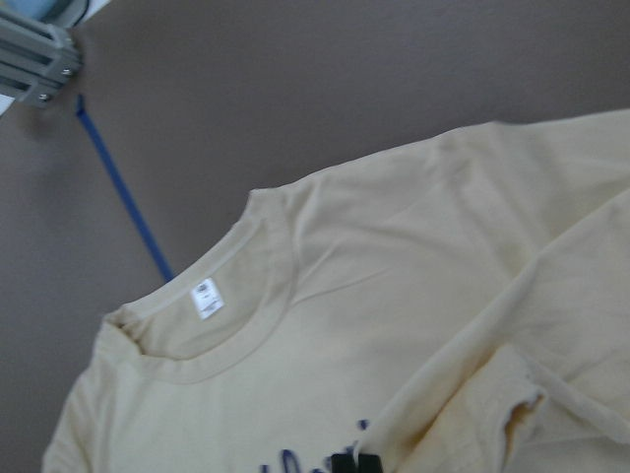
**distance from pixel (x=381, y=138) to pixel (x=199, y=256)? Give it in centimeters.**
16.4 cm

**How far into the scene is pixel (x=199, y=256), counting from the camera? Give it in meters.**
0.351 m

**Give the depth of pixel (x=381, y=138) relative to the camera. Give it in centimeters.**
29.7 cm

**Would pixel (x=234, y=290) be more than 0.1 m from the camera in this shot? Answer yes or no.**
Yes

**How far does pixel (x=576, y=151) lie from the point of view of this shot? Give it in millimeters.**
254 mm

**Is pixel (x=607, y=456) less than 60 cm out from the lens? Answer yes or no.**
Yes

